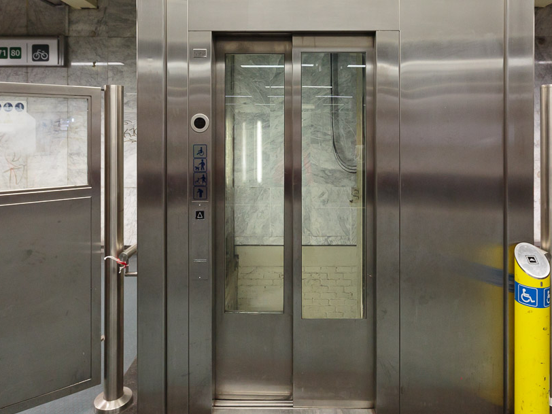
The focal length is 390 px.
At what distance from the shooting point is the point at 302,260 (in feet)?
8.08

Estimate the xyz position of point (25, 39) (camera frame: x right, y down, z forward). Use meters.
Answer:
(-3.35, -2.26, 5.36)

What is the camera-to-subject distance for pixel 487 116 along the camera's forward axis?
7.23 ft

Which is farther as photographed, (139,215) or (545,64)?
(545,64)

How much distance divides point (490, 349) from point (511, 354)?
0.12 metres

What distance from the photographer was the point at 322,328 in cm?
246

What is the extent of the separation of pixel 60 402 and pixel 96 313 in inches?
30.1

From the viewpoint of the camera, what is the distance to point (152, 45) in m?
2.28

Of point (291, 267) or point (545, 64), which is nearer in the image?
point (291, 267)

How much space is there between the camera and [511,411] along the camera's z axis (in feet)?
7.45

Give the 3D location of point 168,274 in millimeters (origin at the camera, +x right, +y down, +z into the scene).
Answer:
(-635, 404, 2400)

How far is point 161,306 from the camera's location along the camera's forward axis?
239 cm

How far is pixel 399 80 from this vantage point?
224 centimetres

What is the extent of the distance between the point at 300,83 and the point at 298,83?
14 millimetres

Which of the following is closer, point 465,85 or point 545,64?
point 465,85

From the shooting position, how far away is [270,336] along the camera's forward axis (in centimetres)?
253

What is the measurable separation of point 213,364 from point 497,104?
2362 millimetres

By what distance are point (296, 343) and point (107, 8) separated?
5.26 metres

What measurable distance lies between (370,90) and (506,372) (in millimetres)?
1881

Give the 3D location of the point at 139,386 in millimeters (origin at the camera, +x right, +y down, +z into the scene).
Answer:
(-801, 1058, 2407)

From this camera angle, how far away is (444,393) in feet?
7.63
